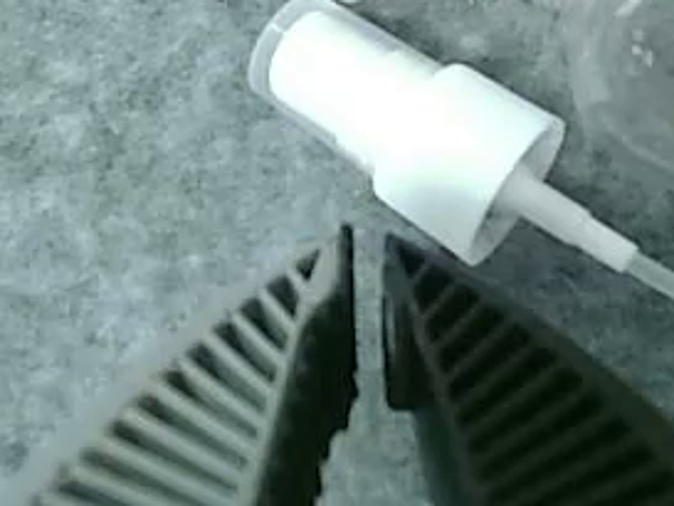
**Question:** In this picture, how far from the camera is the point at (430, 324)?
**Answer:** About 12.1 cm

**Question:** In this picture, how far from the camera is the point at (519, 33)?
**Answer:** About 17.0 cm

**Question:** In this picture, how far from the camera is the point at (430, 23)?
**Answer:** About 17.4 cm

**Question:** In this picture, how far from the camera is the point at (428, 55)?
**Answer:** About 17.3 cm

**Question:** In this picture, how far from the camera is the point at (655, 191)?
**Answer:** About 16.1 cm

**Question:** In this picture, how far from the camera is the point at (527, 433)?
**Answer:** About 10.2 cm

